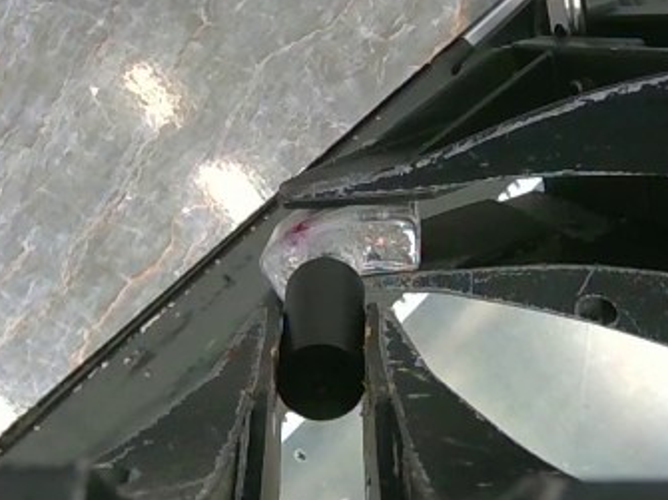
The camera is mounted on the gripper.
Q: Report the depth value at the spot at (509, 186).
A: 0.228 m
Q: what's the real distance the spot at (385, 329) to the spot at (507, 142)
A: 0.065 m
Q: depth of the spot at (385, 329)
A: 0.133 m
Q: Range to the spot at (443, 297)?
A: 0.592 m
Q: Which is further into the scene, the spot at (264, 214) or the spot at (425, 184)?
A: the spot at (264, 214)
